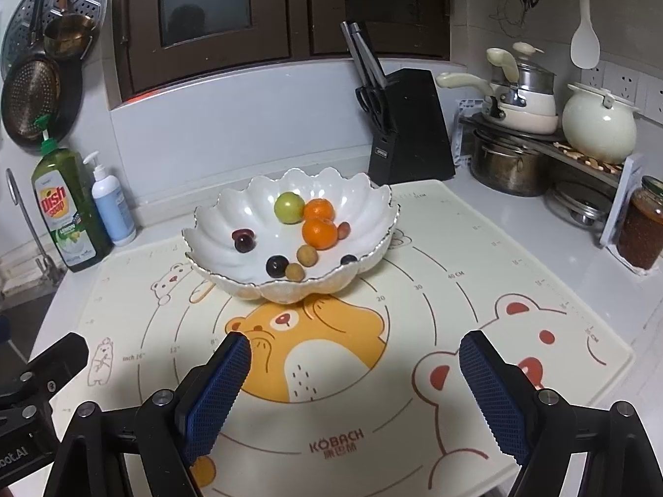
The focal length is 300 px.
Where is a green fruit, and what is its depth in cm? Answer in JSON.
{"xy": [289, 206], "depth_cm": 44.9}
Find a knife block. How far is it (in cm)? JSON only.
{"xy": [412, 124], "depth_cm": 51.0}
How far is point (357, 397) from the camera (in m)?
0.24
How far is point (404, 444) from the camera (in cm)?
20.6
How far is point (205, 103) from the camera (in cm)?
46.0
